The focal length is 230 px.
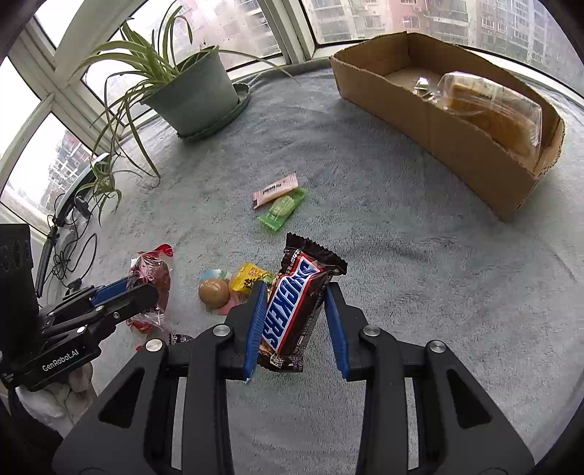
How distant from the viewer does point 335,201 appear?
0.191m

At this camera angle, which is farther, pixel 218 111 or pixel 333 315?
pixel 218 111

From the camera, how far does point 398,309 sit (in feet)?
0.447

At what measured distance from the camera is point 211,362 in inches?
2.37

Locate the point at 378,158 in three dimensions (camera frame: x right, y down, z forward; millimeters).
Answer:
(81, -69, 195)

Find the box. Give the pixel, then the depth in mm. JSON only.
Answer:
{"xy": [438, 120], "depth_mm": 136}

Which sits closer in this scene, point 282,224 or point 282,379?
point 282,379

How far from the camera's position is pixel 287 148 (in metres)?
0.240

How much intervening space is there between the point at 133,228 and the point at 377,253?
1.106 ft

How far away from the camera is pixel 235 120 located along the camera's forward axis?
31.1 cm

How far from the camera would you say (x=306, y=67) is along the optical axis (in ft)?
1.037

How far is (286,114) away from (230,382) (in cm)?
30.7

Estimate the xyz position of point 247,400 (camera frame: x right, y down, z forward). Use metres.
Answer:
(-0.036, 0.133, 0.138)

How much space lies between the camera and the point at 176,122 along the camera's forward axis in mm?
287

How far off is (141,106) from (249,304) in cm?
74.9

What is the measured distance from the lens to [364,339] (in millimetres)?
73

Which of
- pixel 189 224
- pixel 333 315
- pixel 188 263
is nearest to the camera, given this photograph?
pixel 333 315

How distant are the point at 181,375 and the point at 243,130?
29.8 cm
